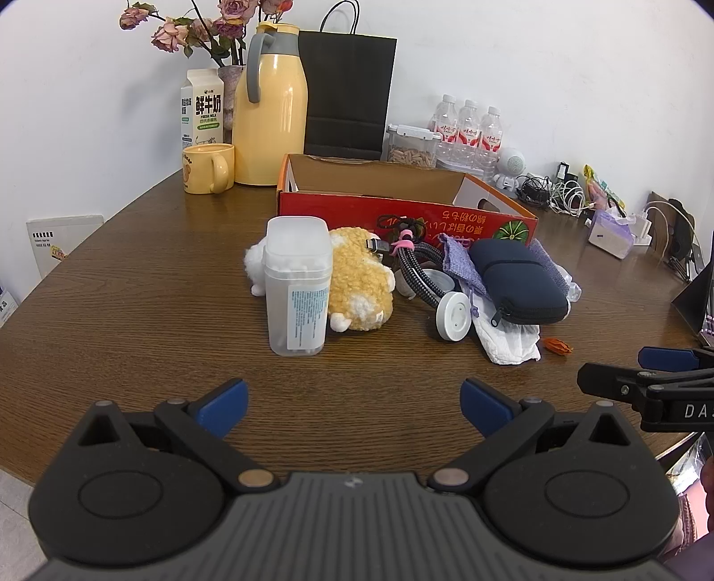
Seen from the camera, of point [399, 401] and point [291, 174] the further one is point [291, 174].
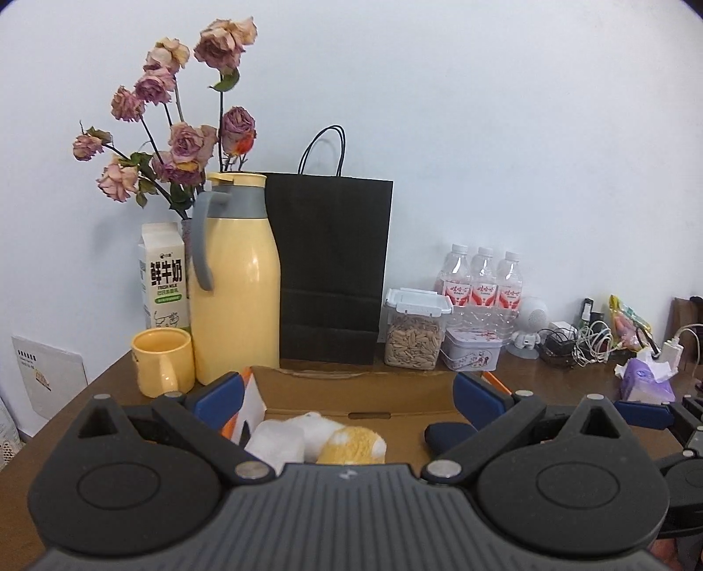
Seen from the camera, of point [592, 329] and point [152, 52] the further one is point [592, 329].
